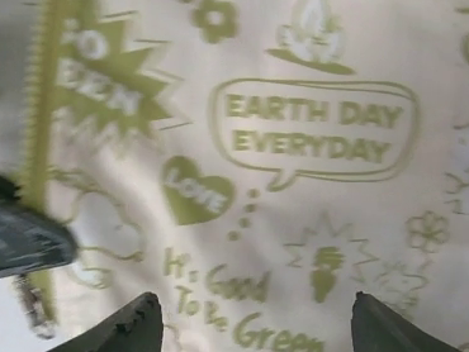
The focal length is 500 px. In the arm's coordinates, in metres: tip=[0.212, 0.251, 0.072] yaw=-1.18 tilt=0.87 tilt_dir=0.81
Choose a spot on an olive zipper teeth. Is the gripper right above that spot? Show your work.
Olive zipper teeth: pixel (44, 46)
Spot straight below the gripper: (313, 279)
Error right in the image ~ -0.119 m
Error up in the image ~ 0.098 m
Image right, in the arm's axes = (cos(yaw), sin(yaw)) = (cos(-1.18), sin(-1.18)) = (0.381, -0.925)
Image up, in the arm's axes = (-sin(yaw), cos(yaw)) = (0.925, 0.381)
Move = error right * image right + error up * image up = -0.119 * (0.381, -0.925) + 0.098 * (0.925, 0.381) = (0.045, 0.147) m
Target = tip + move = (0.212, 0.251) + (0.045, 0.147) = (0.257, 0.398) m
Length of the move = sqrt(0.045**2 + 0.147**2) = 0.154 m
Lined up (within 0.02 m)? 0.154 >= 0.02, so no
